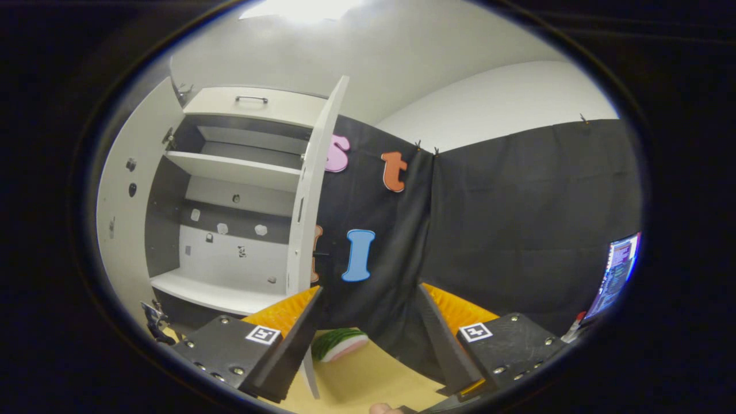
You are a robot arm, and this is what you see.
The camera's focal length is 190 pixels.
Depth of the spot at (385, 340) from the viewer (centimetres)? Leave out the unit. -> 91.5
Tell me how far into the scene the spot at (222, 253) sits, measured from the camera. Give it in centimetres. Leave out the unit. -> 53.9
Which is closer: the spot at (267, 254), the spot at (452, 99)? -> spot at (267, 254)
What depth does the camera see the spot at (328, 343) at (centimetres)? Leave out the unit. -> 54.9
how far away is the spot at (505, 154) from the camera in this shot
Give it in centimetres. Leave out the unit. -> 78.9
